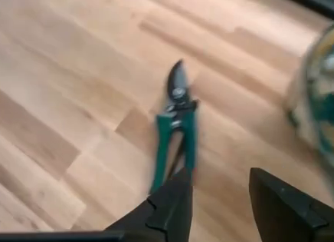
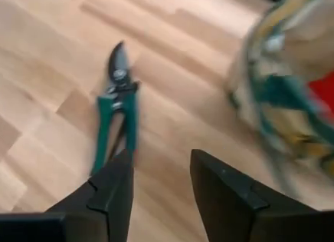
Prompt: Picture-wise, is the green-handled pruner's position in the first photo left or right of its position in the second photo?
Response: right

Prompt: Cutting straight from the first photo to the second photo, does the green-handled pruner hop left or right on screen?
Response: left

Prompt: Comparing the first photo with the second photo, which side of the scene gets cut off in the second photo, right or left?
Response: left

